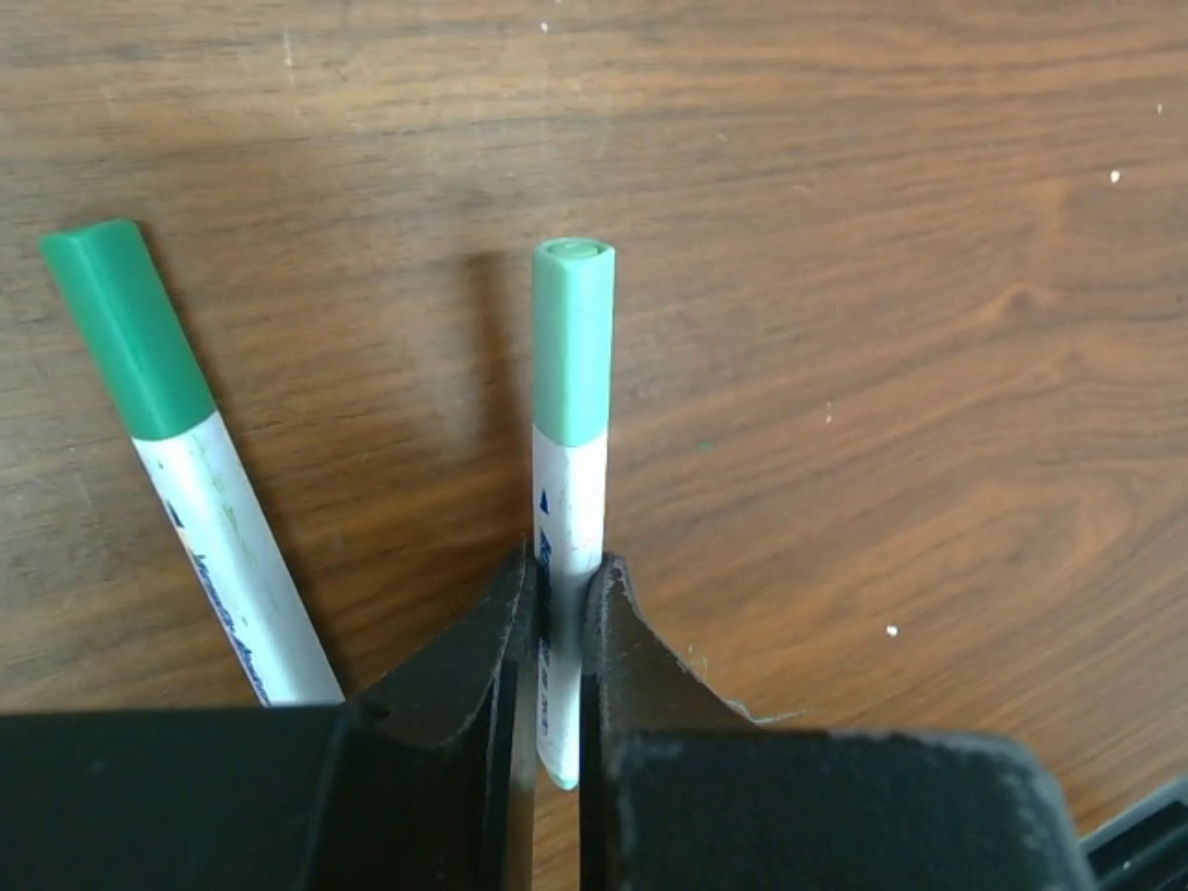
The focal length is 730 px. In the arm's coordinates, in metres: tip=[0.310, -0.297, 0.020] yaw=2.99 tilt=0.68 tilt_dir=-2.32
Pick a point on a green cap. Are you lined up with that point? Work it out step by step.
Green cap: pixel (101, 264)
Spot straight below the gripper: (553, 557)
Gap right in the image ≈ -0.070 m
Gap up in the image ≈ 0.062 m
Image right, in the arm's axes = (cos(yaw), sin(yaw)) = (cos(2.99), sin(2.99)) = (-0.989, 0.151)
Image up, in the arm's axes = (-sin(yaw), cos(yaw)) = (-0.151, -0.989)
Move = gap right × image right + gap up × image up = -0.070 × (-0.989, 0.151) + 0.062 × (-0.151, -0.989) = (0.060, -0.072) m
Goal = tip + move = (0.310, -0.297) + (0.060, -0.072) = (0.370, -0.369) m
Distance to move = √(0.060² + (-0.072)²) = 0.094 m
Lined up (within 0.02 m)? 0.094 ≥ 0.02, so no
